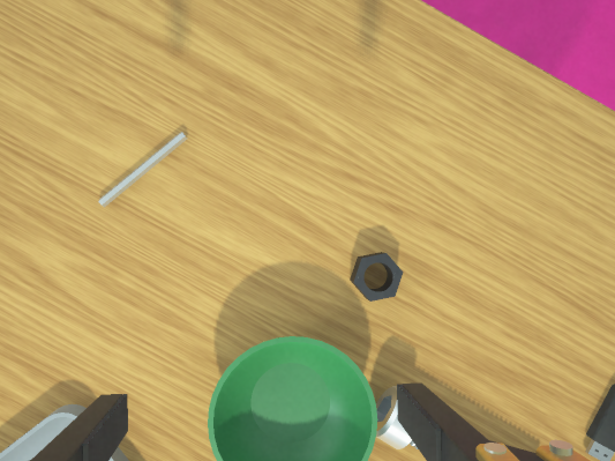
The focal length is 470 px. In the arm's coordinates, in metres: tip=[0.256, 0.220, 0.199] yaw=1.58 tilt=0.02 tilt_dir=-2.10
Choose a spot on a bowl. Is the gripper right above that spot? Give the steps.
Bowl: at (292, 421)
Spot straight below the gripper: (266, 327)
Error right in the image ≈ 0.013 m
Error up in the image ≈ -0.055 m
Image right, in the arm's axes = (cos(yaw), sin(yaw)) = (cos(1.58), sin(1.58)) = (-0.009, 1.000)
Image up, in the arm's axes = (-sin(yaw), cos(yaw)) = (-1.000, -0.009)
Move = error right · image right + error up · image up = 0.013 · (-0.009, 1.000) + (-0.055) · (-1.000, -0.009) = (0.055, 0.013) m
Goal = tip + move = (0.256, 0.220) + (0.055, 0.013) = (0.311, 0.233) m
Distance to move = √(0.055² + 0.013²) = 0.057 m
Lined up (within 0.02 m)? 0.057 ≥ 0.02, so no
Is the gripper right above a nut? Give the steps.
Nut: at (390, 276)
Spot straight below the gripper: (266, 327)
Error right in the image ≈ 0.074 m
Error up in the image ≈ 0.029 m
Image right, in the arm's axes = (cos(yaw), sin(yaw)) = (cos(1.58), sin(1.58)) = (-0.009, 1.000)
Image up, in the arm's axes = (-sin(yaw), cos(yaw)) = (-1.000, -0.009)
Move = error right · image right + error up · image up = 0.074 · (-0.009, 1.000) + 0.029 · (-1.000, -0.009) = (-0.030, 0.074) m
Goal = tip + move = (0.256, 0.220) + (-0.030, 0.074) = (0.226, 0.294) m
Distance to move = √((-0.030)² + 0.074²) = 0.080 m
Lined up (within 0.02 m)? 0.080 ≥ 0.02, so no
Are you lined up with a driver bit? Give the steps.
Driver bit: at (142, 169)
Spot straight below the gripper: (266, 327)
Error right in the image ≈ -0.071 m
Error up in the image ≈ 0.097 m
Image right, in the arm's axes = (cos(yaw), sin(yaw)) = (cos(1.58), sin(1.58)) = (-0.009, 1.000)
Image up, in the arm's axes = (-sin(yaw), cos(yaw)) = (-1.000, -0.009)
Move = error right · image right + error up · image up = -0.071 · (-0.009, 1.000) + 0.097 · (-1.000, -0.009) = (-0.096, -0.072) m
Goal = tip + move = (0.256, 0.220) + (-0.096, -0.072) = (0.160, 0.148) m
Distance to move = √((-0.096)² + (-0.072)²) = 0.120 m
Lined up (within 0.02 m)? 0.120 ≥ 0.02, so no
